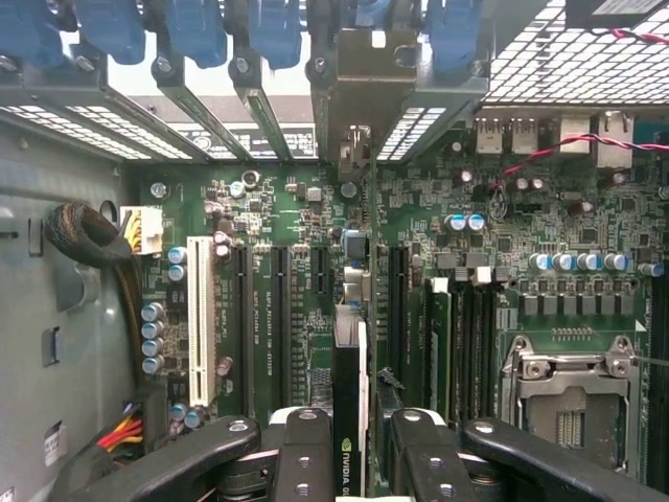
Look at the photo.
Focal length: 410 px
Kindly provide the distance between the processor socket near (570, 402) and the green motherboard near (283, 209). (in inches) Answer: 7.3 inches.
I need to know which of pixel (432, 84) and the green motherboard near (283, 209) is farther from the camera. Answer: The green motherboard near (283, 209).
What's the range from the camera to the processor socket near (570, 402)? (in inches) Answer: 8.7 inches.
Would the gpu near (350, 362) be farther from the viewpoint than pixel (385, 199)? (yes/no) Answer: No.
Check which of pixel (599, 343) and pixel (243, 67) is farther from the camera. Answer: Pixel (599, 343).
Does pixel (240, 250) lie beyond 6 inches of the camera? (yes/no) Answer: Yes.
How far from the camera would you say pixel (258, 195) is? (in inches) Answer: 8.5 inches.
